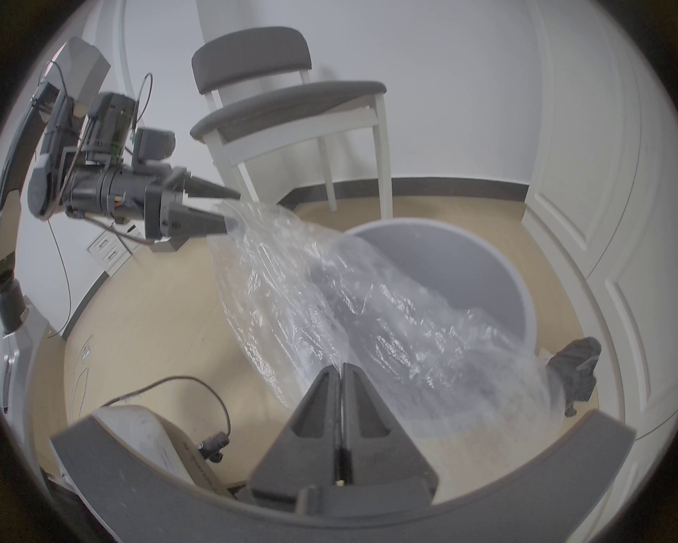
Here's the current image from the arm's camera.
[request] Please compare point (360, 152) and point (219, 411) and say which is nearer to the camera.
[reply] Comparing point (360, 152) and point (219, 411), the smaller distance from the camera belongs to point (219, 411).
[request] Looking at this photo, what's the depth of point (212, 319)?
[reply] The distance from the camera to point (212, 319) comes out to 48.6 cm.
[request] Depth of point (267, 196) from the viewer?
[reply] The camera sees point (267, 196) at a depth of 75.0 cm.
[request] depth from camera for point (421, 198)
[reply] The depth of point (421, 198) is 77.5 cm.
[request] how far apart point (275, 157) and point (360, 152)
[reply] The segment joining point (275, 157) and point (360, 152) has a length of 40.3 cm.
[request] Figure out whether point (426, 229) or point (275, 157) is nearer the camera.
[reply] Between point (426, 229) and point (275, 157), the nearer to the camera turns out to be point (426, 229).
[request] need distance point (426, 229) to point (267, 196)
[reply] Straight-line distance, point (426, 229) to point (267, 196): 74.4 cm.
